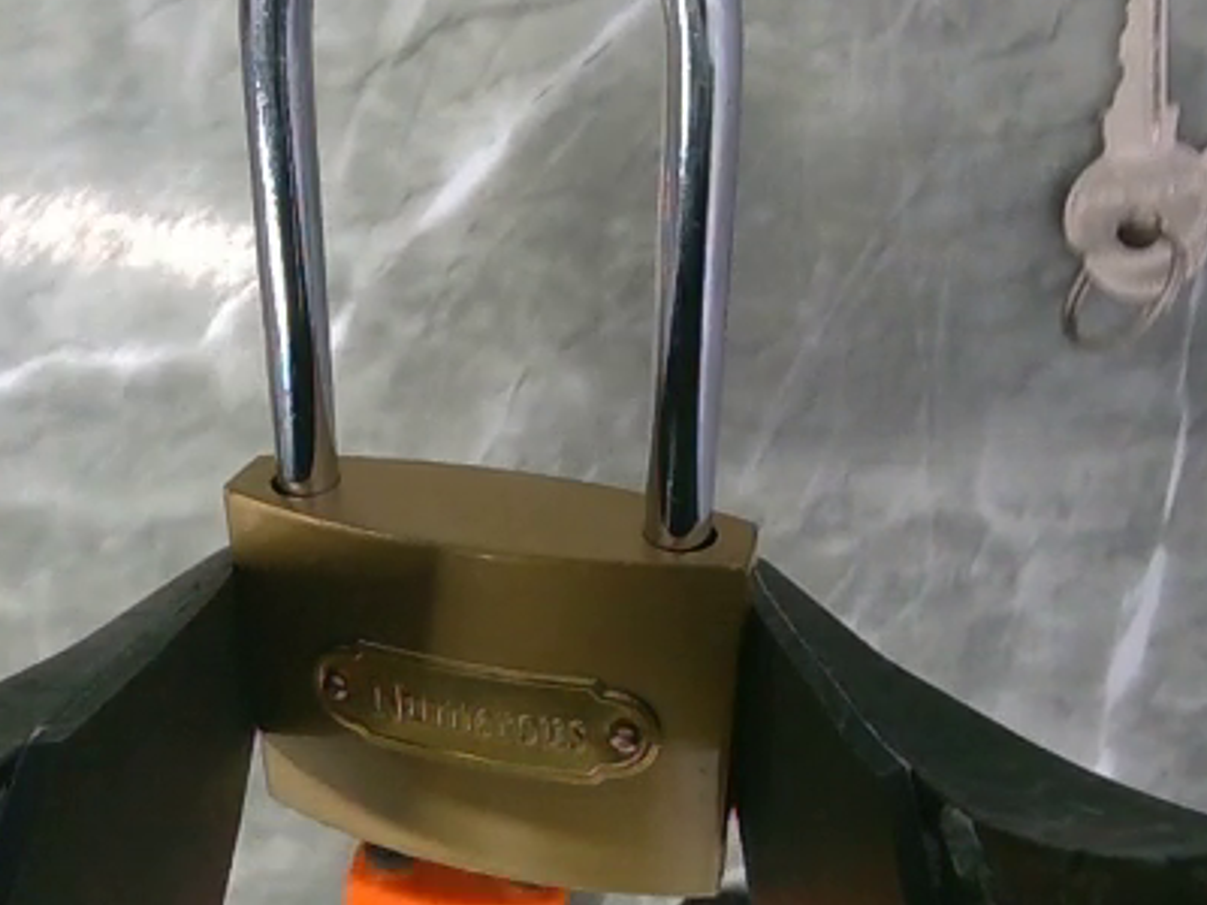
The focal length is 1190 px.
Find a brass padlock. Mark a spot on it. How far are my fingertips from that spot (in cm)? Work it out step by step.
Where the fingertips would meet: at (489, 575), depth ~ 14.9 cm
Brass padlock: at (493, 653), depth ~ 12.2 cm
Ahead = object depth - fingertip depth = 12.2 - 14.9 = -2.7 cm
Right of the fingertips ~ 0.1 cm
Down from the fingertips ~ 0.5 cm
Distance = sqrt(ahead**2 + right**2 + down**2) = sqrt((-2.7)**2 + 0.1**2 + 0.5**2) = 2.7 cm
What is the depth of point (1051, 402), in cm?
18.1
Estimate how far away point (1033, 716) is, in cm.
20.8
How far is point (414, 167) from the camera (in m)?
0.173
